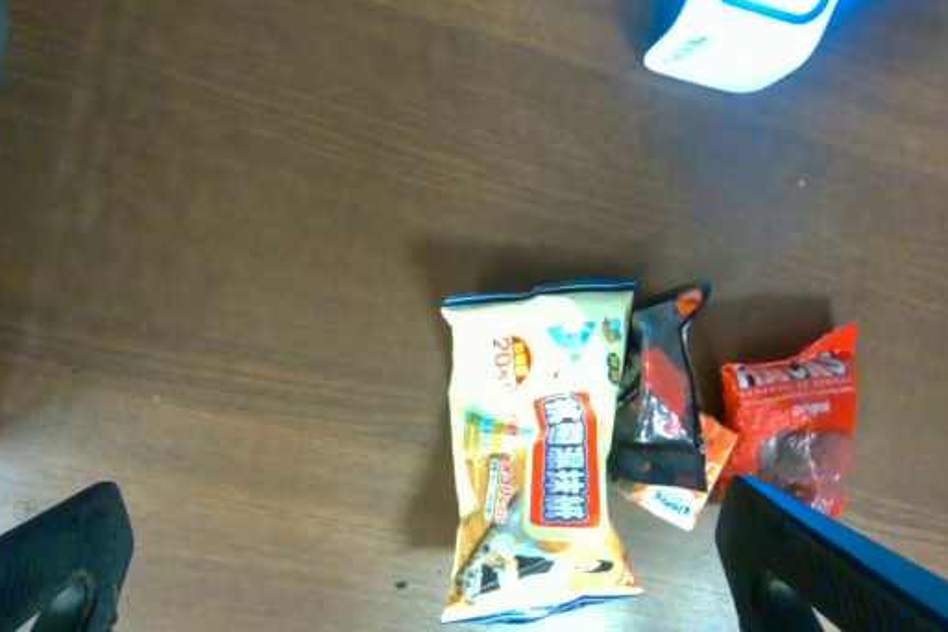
The straight-line distance between the gripper tips and the red snack packet is 15 in.
